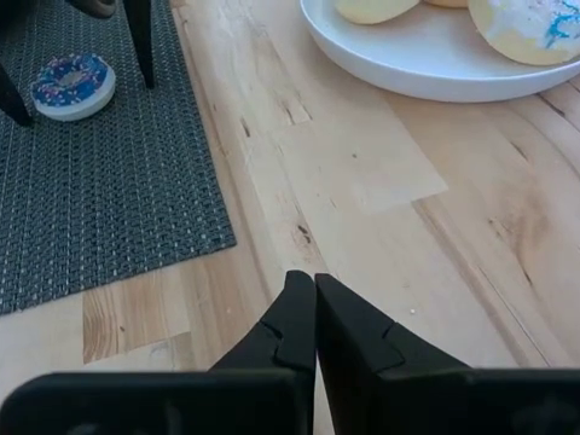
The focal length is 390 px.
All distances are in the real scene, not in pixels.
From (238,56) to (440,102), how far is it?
0.131 m

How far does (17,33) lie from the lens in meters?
0.298

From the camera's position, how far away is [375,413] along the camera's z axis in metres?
0.060

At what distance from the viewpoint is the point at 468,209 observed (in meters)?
0.181

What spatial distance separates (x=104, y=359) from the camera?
150mm

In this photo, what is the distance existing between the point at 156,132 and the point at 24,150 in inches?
3.06

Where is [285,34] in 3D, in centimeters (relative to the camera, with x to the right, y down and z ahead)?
(-0.3, -12.6, 27.4)

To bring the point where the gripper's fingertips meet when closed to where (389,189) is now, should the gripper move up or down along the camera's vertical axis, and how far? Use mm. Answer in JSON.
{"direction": "up", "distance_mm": 33}

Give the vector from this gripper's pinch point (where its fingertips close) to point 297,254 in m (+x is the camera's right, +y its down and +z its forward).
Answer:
(-0.003, -0.004, 0.063)

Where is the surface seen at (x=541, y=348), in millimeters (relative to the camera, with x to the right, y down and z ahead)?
(91, 47, 145)

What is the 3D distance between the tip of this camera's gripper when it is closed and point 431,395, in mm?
66

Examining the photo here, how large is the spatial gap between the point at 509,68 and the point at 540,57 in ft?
0.055

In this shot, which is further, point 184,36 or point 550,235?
point 184,36

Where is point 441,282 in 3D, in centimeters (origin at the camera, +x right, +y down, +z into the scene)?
(6.1, 2.6, 16.2)

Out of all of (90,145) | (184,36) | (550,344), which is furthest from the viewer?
(184,36)

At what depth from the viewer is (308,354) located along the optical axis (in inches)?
2.52

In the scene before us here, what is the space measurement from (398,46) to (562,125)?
0.338ft

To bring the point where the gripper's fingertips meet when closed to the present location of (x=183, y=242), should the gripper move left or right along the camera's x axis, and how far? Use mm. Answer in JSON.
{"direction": "left", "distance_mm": 55}

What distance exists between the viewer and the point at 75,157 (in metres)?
0.215

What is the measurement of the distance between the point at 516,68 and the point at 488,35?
2.5cm

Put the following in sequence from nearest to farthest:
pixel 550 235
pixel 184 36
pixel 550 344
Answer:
pixel 550 344 < pixel 550 235 < pixel 184 36

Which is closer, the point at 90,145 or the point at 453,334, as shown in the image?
the point at 453,334

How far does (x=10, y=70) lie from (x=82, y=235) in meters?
0.170

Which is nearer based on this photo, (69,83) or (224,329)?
(224,329)

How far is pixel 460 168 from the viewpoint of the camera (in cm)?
19.5

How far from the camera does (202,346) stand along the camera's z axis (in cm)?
15.1

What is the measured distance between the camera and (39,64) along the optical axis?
0.889ft
